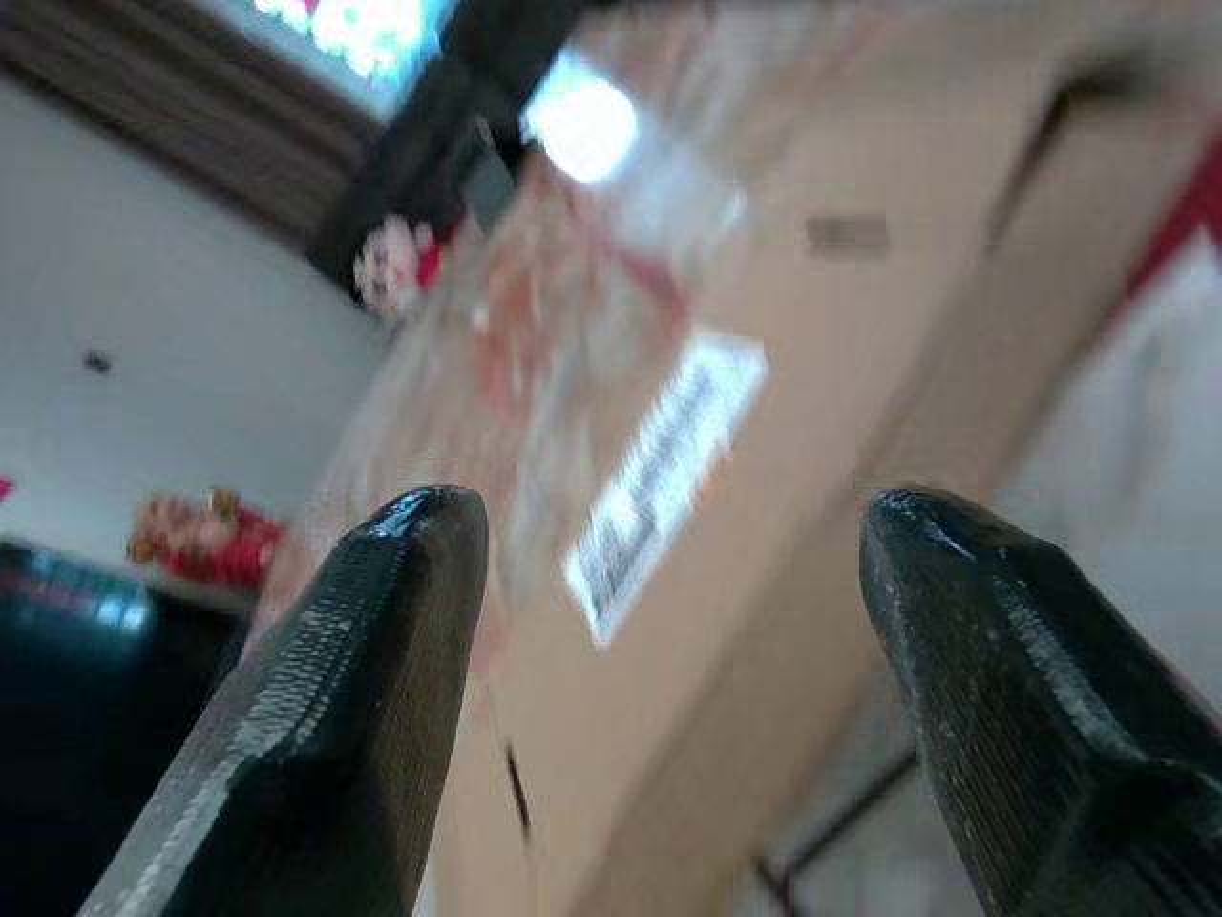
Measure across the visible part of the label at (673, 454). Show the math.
True size ≈ 9.8 cm
Opposite edges: (584, 610), (741, 338)
Apparent size = √((741 − 584)² + (610 − 338)²) = 314 px
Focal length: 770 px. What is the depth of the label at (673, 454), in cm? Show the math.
Depth = focal length × true size / apparent size = 770 × 9.8 / 314 = 24.0 cm
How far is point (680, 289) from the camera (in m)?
0.312
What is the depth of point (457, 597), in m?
0.088
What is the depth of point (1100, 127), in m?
0.159
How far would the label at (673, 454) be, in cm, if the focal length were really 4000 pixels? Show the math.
Depth = focal length × true size / apparent size = 4000 × 9.8 / 314 = 124.8 cm
